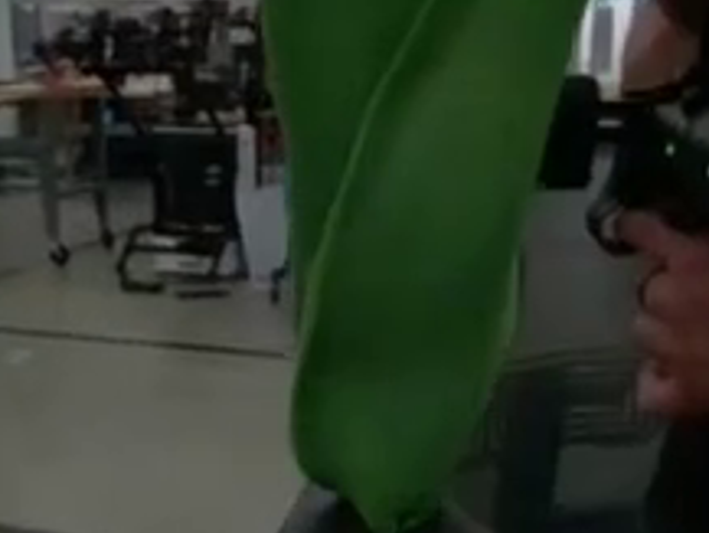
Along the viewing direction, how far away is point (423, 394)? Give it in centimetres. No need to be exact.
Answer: 9 centimetres
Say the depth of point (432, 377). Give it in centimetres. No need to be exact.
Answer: 9 centimetres
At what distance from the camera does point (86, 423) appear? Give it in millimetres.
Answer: 3435 millimetres
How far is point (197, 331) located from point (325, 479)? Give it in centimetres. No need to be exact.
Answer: 446 centimetres
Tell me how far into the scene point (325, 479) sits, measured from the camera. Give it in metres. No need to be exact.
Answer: 0.09 metres
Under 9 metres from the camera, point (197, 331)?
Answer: Yep
